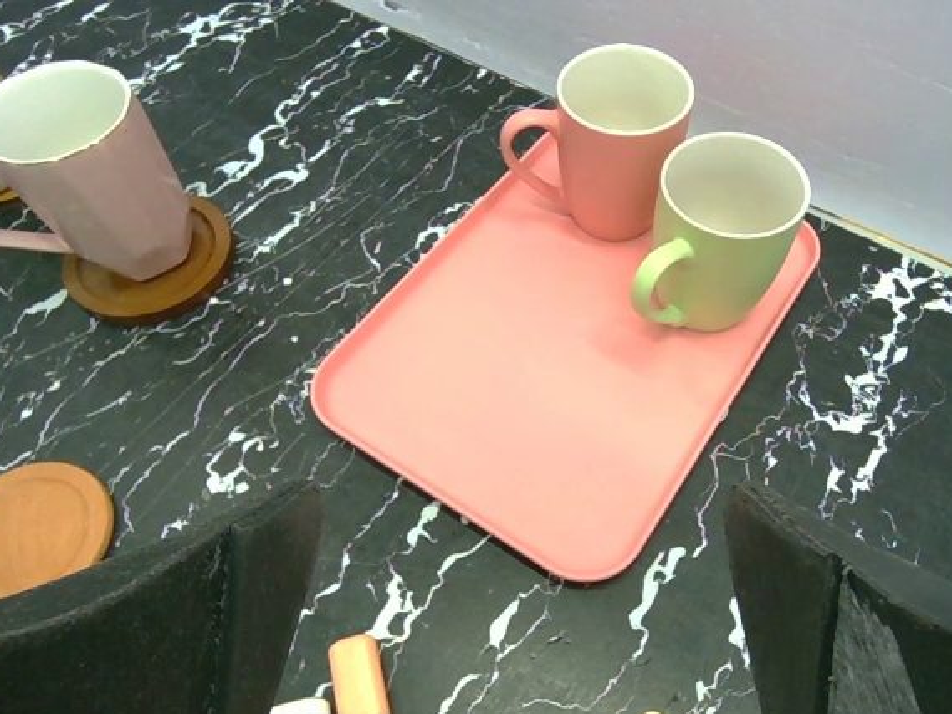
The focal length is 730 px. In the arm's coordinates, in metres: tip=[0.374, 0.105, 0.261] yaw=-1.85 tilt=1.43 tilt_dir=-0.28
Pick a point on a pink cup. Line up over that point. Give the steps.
Pink cup: pixel (30, 116)
Spot straight below the gripper: (536, 705)
Error right in the image ≈ -0.286 m
Error up in the image ≈ 0.294 m
Image right, in the arm's axes = (cos(yaw), sin(yaw)) = (cos(-1.85), sin(-1.85)) = (-0.276, -0.961)
Image up, in the arm's axes = (-sin(yaw), cos(yaw)) = (0.961, -0.276)
Move = error right * image right + error up * image up = -0.286 * (-0.276, -0.961) + 0.294 * (0.961, -0.276) = (0.361, 0.194) m
New position = tip + move = (0.374, 0.105) + (0.361, 0.194) = (0.735, 0.299) m
Distance to move = sqrt(0.361^2 + 0.194^2) = 0.410 m
Lined up before the move (within 0.02 m)? 0.410 >= 0.02, so no
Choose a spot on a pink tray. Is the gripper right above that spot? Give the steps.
Pink tray: pixel (537, 402)
Spot straight below the gripper: (536, 705)
Error right in the image ≈ 0.001 m
Error up in the image ≈ 0.172 m
Image right, in the arm's axes = (cos(yaw), sin(yaw)) = (cos(-1.85), sin(-1.85)) = (-0.276, -0.961)
Image up, in the arm's axes = (-sin(yaw), cos(yaw)) = (0.961, -0.276)
Move = error right * image right + error up * image up = 0.001 * (-0.276, -0.961) + 0.172 * (0.961, -0.276) = (0.165, -0.048) m
New position = tip + move = (0.374, 0.105) + (0.165, -0.048) = (0.539, 0.057) m
Distance to move = sqrt(0.165^2 + (-0.048)^2) = 0.172 m
Lined up (within 0.02 m)? 0.172 >= 0.02, so no
